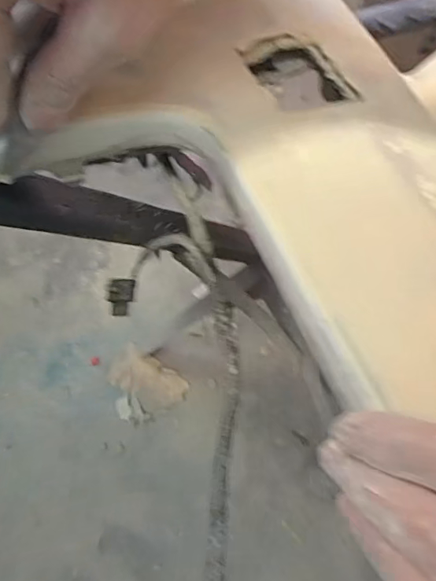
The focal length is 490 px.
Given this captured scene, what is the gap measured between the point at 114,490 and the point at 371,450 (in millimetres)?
1145

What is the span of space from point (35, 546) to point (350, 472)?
1.202 m

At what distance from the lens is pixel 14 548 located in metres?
1.134

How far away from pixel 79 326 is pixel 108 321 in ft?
0.253

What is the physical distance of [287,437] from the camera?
1203 mm

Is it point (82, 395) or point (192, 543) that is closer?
point (192, 543)

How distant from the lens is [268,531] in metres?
1.180

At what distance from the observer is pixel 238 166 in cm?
20.8

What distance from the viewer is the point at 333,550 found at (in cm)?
114.4

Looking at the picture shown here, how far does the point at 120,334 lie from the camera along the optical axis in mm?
1279

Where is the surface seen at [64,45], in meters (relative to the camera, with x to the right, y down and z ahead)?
(-0.059, -0.094, 0.185)

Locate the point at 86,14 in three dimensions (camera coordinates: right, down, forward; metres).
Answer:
(-0.048, -0.101, 0.174)

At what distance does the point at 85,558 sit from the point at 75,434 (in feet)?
0.886

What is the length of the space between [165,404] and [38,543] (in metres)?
0.409

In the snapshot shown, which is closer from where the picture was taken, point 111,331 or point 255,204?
point 255,204

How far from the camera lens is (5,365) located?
1.275 m

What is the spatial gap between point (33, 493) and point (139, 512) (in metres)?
0.248

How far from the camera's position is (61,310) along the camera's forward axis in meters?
1.306

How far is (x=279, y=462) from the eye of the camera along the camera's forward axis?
1214 millimetres

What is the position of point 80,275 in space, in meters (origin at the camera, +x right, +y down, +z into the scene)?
(-0.369, -0.042, 1.320)

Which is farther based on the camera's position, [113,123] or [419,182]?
[113,123]

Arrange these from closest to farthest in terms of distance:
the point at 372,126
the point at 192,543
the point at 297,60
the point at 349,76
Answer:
the point at 372,126, the point at 349,76, the point at 297,60, the point at 192,543

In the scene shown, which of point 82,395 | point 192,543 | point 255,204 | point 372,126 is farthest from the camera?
point 82,395
